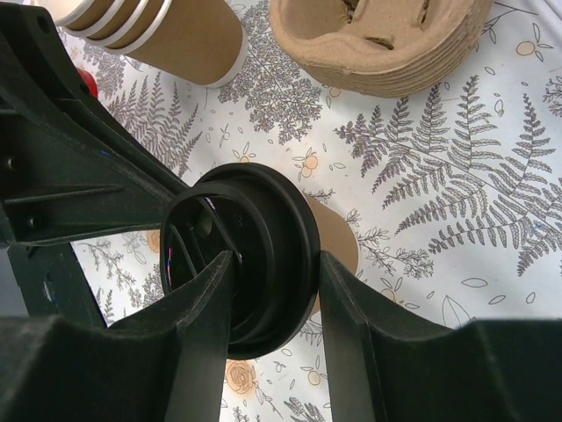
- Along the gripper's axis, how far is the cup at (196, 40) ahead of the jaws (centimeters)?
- 16.7 cm.
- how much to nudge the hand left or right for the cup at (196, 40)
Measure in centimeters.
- 5.9 cm to the left.
